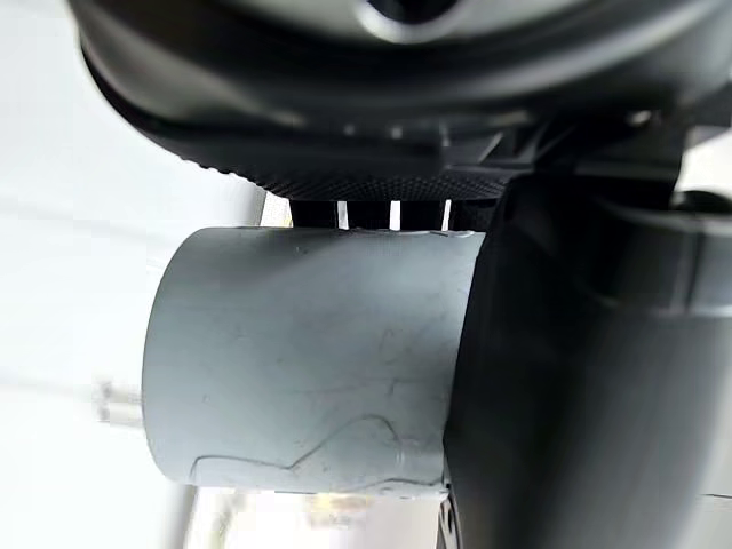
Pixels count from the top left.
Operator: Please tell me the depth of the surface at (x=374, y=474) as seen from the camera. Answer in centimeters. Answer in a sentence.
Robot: The depth of the surface at (x=374, y=474) is 7.0 centimetres.
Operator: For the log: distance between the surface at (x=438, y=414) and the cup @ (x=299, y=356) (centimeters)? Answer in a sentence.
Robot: As the crow flies, the surface at (x=438, y=414) to the cup @ (x=299, y=356) is 3.1 centimetres.
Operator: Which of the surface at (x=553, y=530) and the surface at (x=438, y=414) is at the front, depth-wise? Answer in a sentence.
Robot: The surface at (x=553, y=530) and the surface at (x=438, y=414) differ in depth, and the closer of them is the surface at (x=553, y=530).
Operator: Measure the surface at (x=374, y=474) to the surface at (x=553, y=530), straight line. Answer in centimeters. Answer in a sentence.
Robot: The surface at (x=374, y=474) and the surface at (x=553, y=530) are 3.4 centimetres apart.
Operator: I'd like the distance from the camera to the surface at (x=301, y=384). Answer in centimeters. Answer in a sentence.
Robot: From the lens, the surface at (x=301, y=384) is about 7.2 centimetres away.
